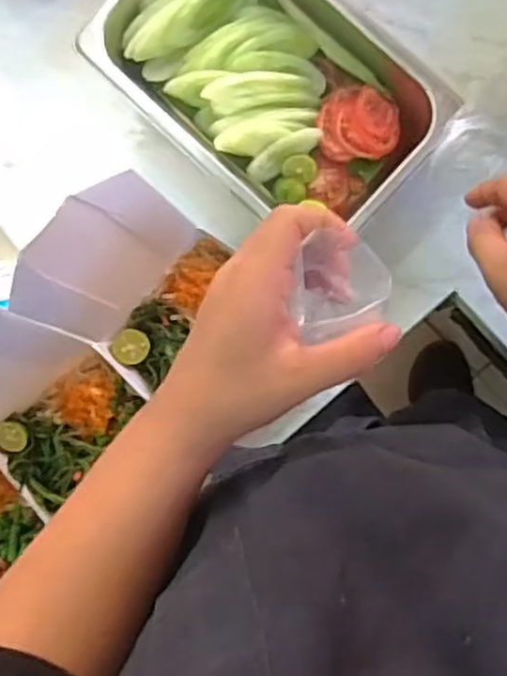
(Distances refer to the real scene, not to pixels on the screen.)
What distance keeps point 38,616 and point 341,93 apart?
0.439m

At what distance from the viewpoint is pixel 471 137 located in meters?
0.521

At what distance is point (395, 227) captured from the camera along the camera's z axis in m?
0.597

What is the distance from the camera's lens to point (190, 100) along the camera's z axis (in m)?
0.593

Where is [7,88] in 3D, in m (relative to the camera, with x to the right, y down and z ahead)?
(-0.213, -0.214, 0.639)

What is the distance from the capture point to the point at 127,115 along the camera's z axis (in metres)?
0.631

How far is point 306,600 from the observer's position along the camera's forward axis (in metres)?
0.276

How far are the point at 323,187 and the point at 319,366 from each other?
267 mm

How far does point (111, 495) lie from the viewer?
0.358 meters

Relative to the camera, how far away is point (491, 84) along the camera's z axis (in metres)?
0.565

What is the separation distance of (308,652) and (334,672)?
1.1 centimetres

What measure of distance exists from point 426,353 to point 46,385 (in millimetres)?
858

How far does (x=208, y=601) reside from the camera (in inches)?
12.08

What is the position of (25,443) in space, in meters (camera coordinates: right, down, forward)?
(-0.185, 0.086, 0.590)

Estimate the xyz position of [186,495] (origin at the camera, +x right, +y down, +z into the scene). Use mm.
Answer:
(-33, 77, 355)

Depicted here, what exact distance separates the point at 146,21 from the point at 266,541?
1.408ft

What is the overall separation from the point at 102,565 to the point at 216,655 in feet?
0.292

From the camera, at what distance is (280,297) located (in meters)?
0.367
